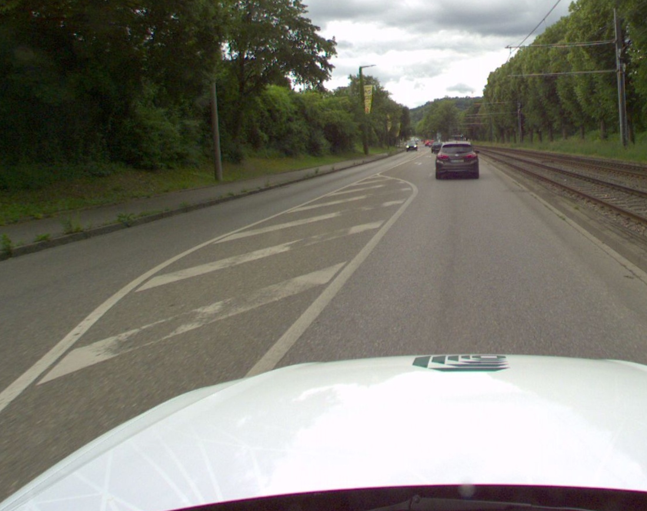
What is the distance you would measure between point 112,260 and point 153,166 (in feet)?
52.5

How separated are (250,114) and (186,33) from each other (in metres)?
14.0

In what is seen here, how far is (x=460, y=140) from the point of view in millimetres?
22931

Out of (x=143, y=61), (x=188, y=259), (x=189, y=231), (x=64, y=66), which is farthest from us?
(x=143, y=61)

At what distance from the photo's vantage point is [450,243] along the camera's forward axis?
8583 mm

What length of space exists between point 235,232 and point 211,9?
318 inches

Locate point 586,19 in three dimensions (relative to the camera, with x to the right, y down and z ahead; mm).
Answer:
(18754, -16373, 36081)

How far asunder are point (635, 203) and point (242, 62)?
80.2ft

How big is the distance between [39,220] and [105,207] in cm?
238

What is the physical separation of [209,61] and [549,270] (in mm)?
15760

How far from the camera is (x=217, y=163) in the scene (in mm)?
25794

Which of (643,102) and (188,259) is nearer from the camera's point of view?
(188,259)

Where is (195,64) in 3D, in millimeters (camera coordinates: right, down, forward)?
(-4031, -6110, 19028)

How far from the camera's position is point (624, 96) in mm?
34326

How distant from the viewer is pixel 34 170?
1834cm

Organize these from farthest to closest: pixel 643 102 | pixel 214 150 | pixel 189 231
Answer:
1. pixel 643 102
2. pixel 214 150
3. pixel 189 231

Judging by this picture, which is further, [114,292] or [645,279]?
[114,292]

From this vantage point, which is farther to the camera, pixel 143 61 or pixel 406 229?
pixel 143 61

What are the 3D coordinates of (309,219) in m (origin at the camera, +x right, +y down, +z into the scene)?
(-0.21, -0.76, 12.30)

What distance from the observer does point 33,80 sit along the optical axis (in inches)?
681

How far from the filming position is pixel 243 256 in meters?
8.63

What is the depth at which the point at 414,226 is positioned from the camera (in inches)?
407

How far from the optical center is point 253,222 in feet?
41.1
